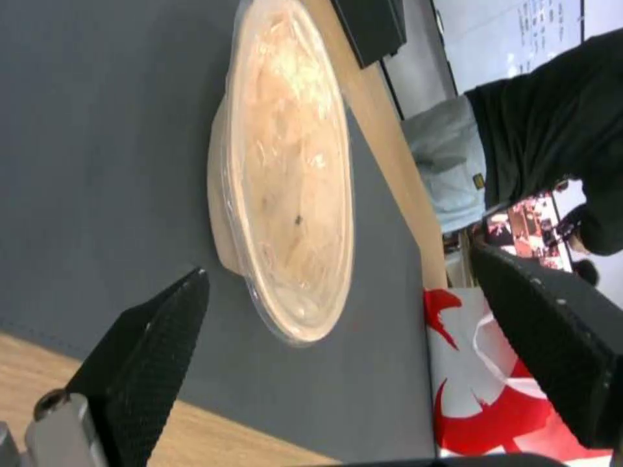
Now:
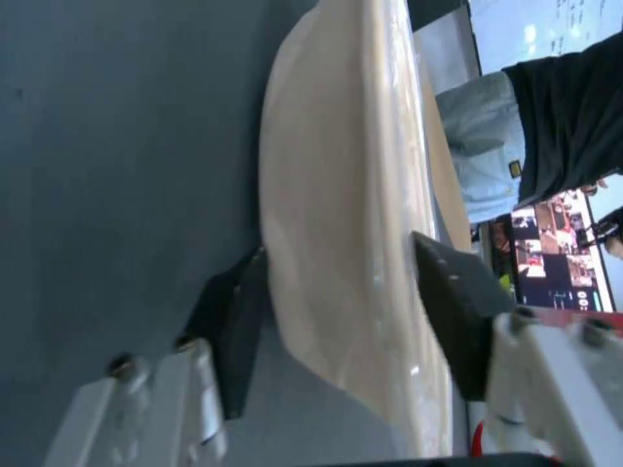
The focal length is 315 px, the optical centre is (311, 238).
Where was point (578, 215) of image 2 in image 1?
[547, 221]
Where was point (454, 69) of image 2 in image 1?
[433, 93]
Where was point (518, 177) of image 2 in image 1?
[482, 188]
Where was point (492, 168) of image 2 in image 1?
[459, 182]
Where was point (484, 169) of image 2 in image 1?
[452, 183]
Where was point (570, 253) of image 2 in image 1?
[542, 256]
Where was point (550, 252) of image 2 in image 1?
[524, 256]
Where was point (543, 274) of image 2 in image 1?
hidden
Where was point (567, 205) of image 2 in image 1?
[537, 212]
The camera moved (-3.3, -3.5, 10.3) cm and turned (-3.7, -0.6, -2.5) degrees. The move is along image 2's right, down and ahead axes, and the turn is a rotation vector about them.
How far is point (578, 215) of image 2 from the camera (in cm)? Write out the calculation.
Match in image 1: (547, 221)
Lens distortion: small
With the camera's turn undone = (547, 221) rotated by (3.7, 0.6, 2.5) degrees = (554, 211)
Shift in x = 554 − 578 = -24 px
Pixels from centre = 554 − 311 = 243 px
Depth = (focal length × move right − pixels from centre × move ahead) / shift = (315 × (-3.3) − 243 × 10.3) / (-24) = (-1039.5 − 2502.9) / (-24) = -3542.4 / (-24) = 147.6 cm
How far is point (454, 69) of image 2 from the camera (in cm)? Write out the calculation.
Match in image 1: (433, 93)
Lens distortion: small, but non-square pixels can throw off triangulation
Depth ≈ 262.2 cm
